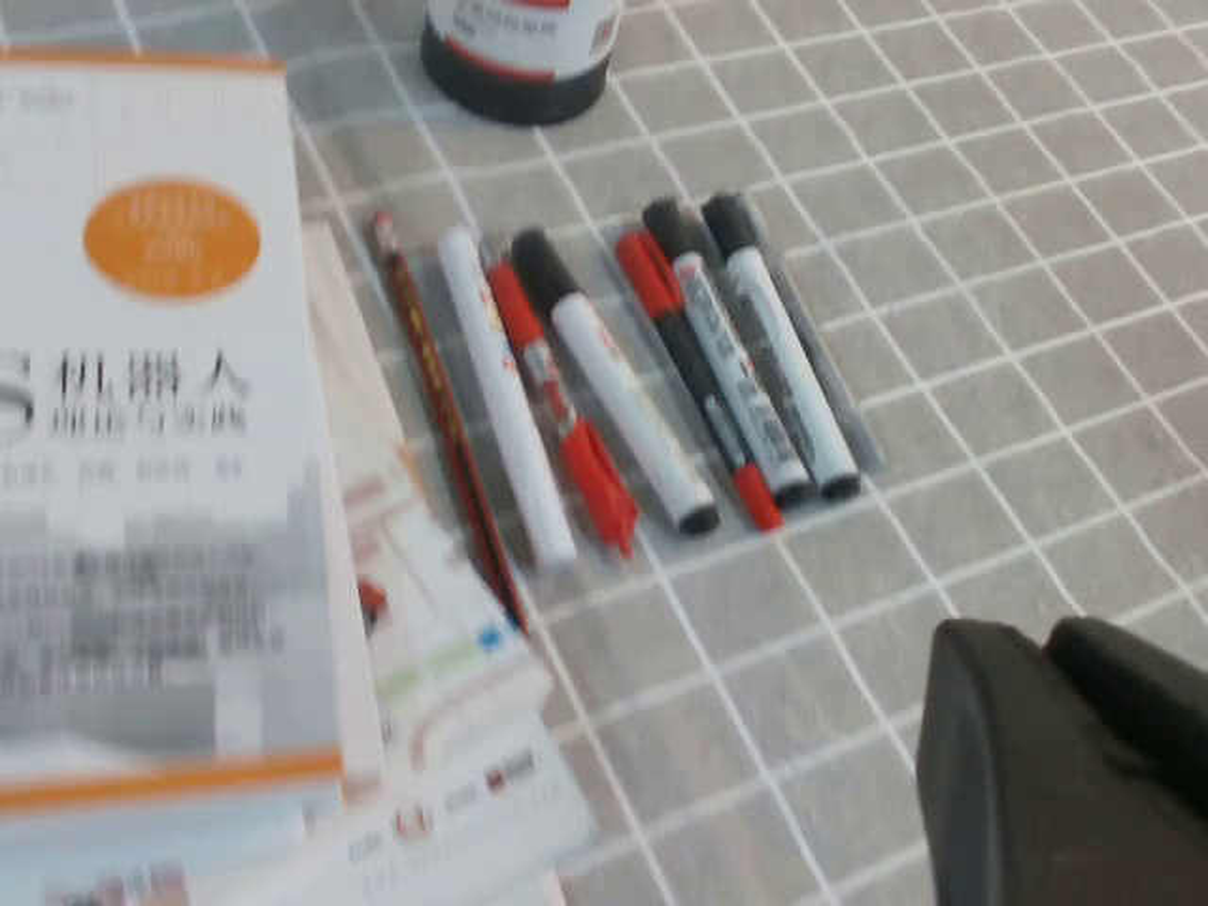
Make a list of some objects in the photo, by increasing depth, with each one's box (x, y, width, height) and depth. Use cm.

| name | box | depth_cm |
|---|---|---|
| paper booklet | [0, 51, 344, 855] | 28.9 |
| red pen | [487, 257, 153, 300] | 39.2 |
| white marker | [438, 226, 138, 342] | 39.3 |
| white marker | [512, 230, 207, 304] | 39.5 |
| dark red pencil | [374, 211, 154, 421] | 40.5 |
| white marker | [642, 198, 172, 310] | 41.1 |
| white marker | [704, 194, 157, 304] | 42.5 |
| red pen | [615, 230, 168, 300] | 45.0 |
| black and white bottle | [421, 0, 202, 126] | 46.4 |

